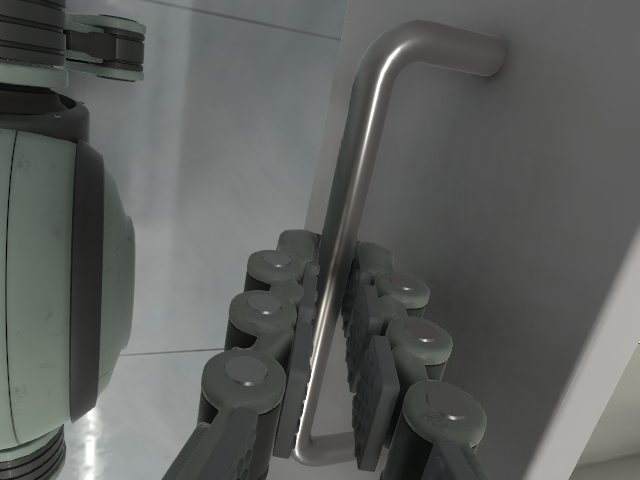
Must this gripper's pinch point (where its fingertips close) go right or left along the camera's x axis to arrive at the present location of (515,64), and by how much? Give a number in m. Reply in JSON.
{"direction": "right", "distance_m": 0.047}

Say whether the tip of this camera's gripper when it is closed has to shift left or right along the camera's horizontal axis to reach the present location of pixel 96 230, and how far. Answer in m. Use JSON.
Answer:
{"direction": "left", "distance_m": 0.148}

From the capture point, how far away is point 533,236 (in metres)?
0.12

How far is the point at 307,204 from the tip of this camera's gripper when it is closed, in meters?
0.81

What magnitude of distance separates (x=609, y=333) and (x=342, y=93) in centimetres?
15.2

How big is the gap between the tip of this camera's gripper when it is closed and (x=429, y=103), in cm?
7.1

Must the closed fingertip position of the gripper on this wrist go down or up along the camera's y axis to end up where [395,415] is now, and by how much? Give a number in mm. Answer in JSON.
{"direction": "down", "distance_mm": 21}

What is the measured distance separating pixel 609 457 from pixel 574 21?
456mm

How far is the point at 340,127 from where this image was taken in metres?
0.23

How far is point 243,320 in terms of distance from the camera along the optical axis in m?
0.11

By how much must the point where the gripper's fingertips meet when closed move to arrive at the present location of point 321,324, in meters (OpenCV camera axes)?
(-0.003, 0.009, 0.004)

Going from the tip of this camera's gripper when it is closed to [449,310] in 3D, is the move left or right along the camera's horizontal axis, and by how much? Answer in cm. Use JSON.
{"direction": "right", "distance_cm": 3.6}

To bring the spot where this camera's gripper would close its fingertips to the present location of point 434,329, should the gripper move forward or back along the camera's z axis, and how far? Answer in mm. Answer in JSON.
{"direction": "back", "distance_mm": 33}

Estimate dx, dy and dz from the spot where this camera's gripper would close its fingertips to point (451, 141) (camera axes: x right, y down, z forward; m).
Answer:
(0.037, -0.046, 0.007)

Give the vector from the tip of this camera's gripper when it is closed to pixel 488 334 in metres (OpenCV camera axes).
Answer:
(0.043, 0.010, -0.010)

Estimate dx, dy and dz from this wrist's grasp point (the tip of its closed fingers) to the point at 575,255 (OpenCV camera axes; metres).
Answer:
(0.054, -0.012, -0.034)

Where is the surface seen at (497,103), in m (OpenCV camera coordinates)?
(0.048, -0.037, 0.138)

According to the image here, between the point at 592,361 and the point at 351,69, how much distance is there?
0.15 meters

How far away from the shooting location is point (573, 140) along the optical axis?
4.55 inches

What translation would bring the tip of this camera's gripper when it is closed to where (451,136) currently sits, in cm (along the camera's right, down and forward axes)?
(3.7, -4.7, 0.7)
